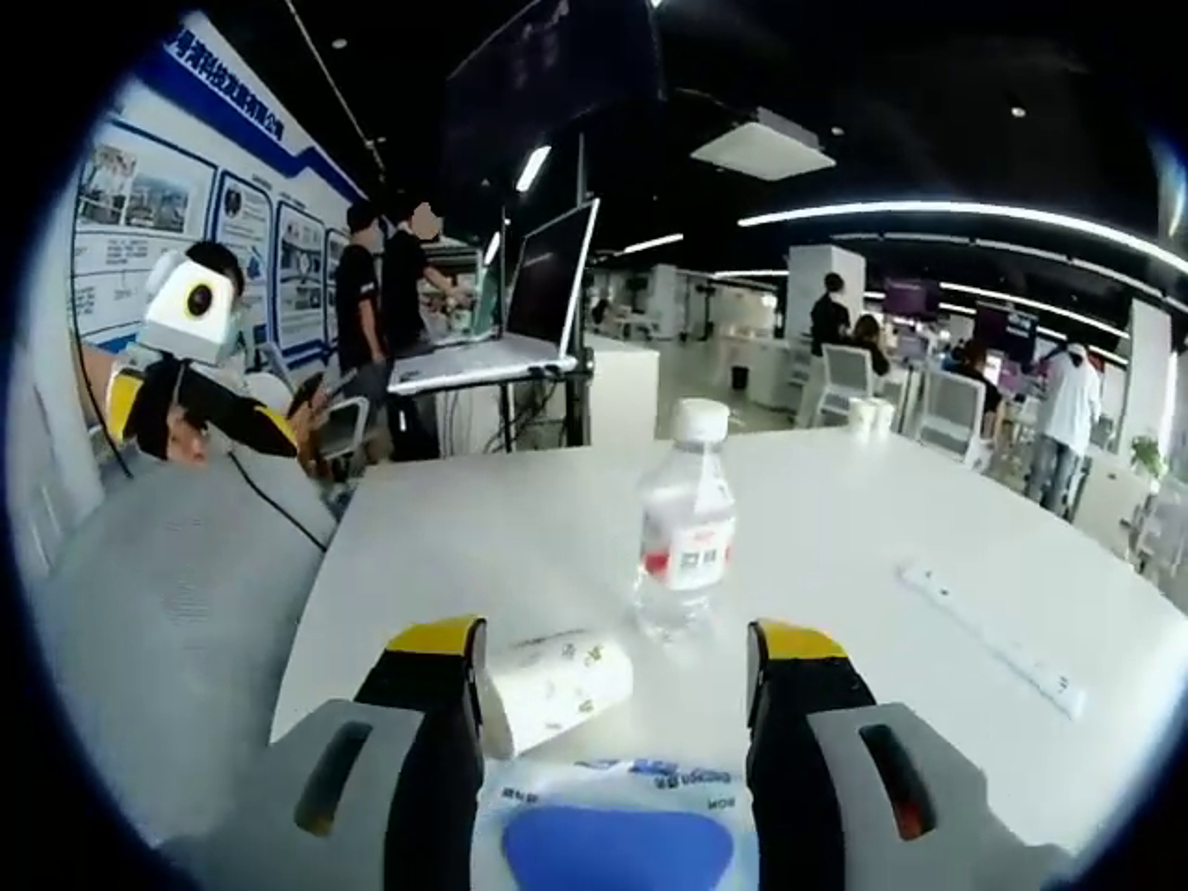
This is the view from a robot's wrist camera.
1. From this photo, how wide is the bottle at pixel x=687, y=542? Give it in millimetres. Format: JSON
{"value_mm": 57}
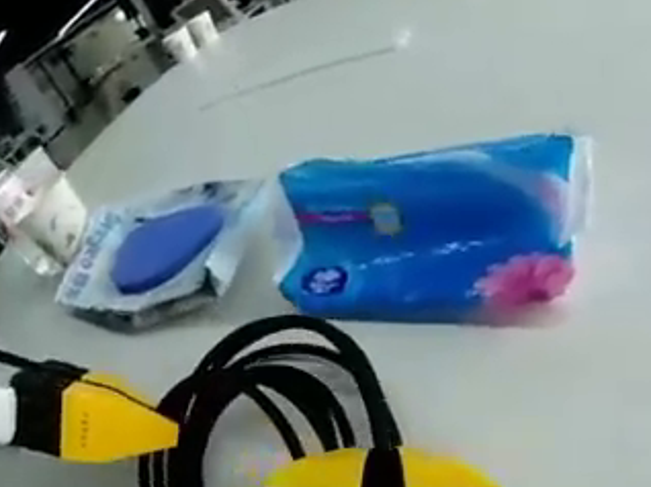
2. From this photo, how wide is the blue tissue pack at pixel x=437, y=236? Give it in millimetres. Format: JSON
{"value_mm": 72}
